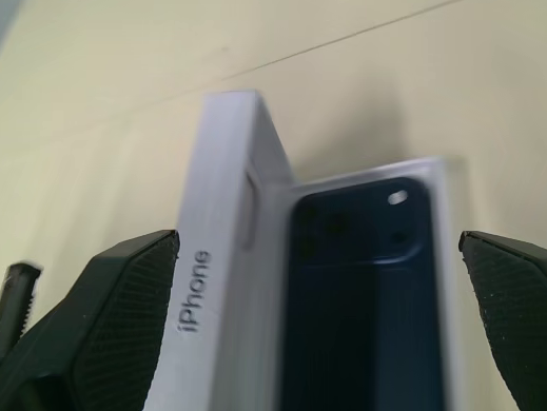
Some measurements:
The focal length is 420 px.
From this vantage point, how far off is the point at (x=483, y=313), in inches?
It's 3.6 in away.
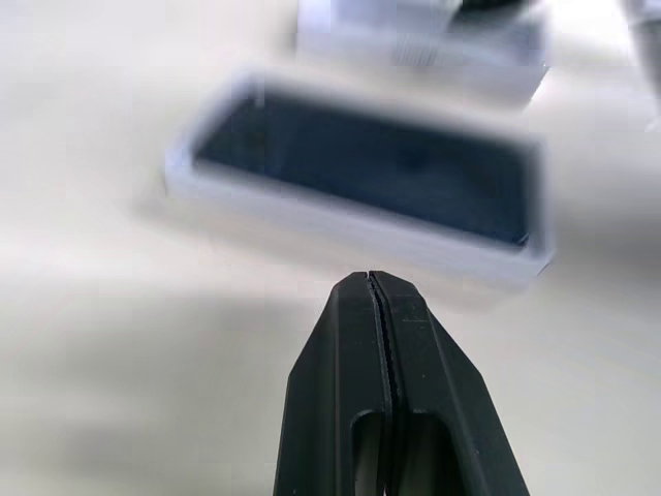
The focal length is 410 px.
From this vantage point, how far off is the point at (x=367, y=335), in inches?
It's 2.7 in away.
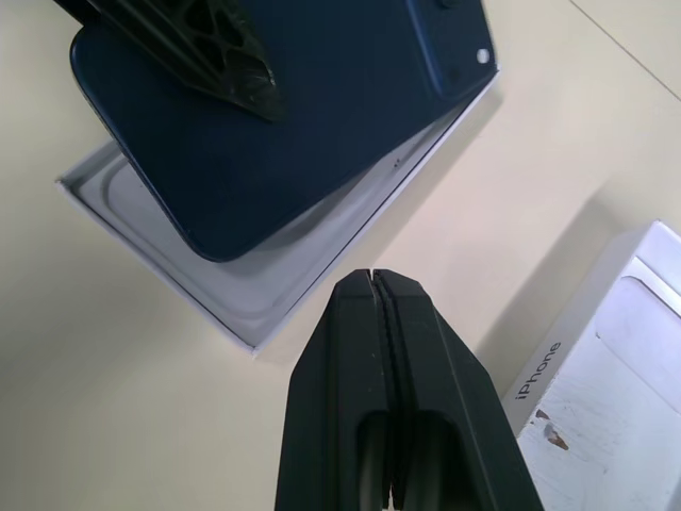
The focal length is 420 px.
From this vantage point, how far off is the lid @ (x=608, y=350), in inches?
It's 6.7 in away.
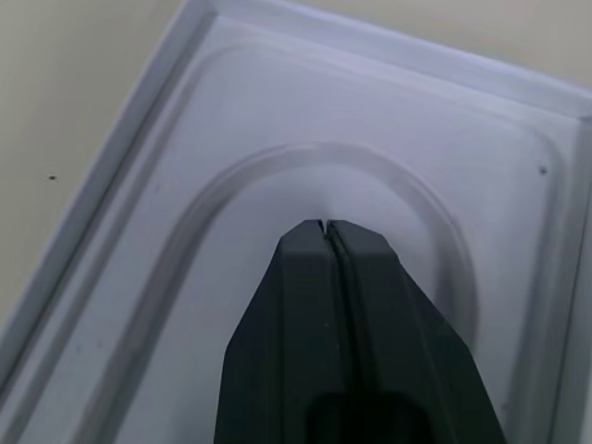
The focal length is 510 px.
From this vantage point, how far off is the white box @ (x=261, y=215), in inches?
It's 4.4 in away.
